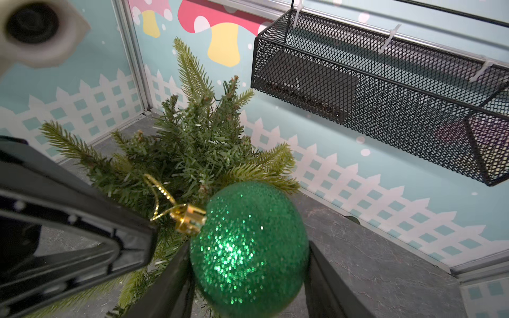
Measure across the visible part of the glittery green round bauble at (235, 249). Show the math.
Actual span: about 5.3 cm
Edge pixels: (190, 249), (308, 249)
Apparent span = 308 - 190 = 118 px
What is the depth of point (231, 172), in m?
0.15
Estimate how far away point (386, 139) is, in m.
0.27
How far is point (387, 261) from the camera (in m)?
0.49
